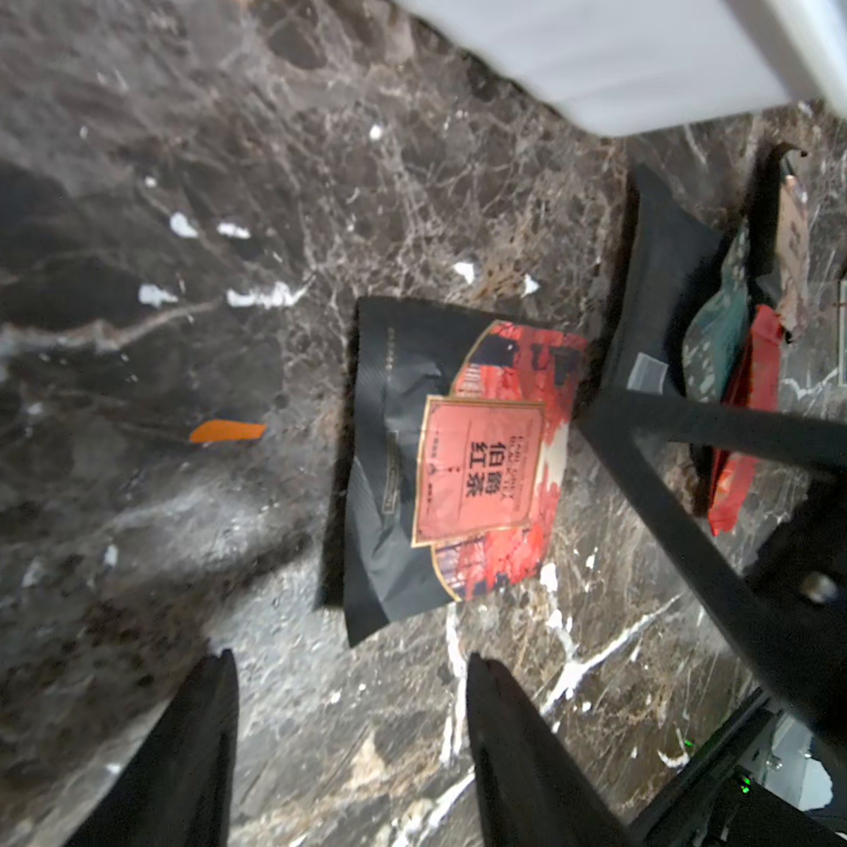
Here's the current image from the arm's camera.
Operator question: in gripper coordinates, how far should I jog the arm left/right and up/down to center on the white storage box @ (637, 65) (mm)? 58 millimeters right, 104 millimeters up
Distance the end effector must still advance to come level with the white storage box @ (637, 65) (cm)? 5.9 centimeters
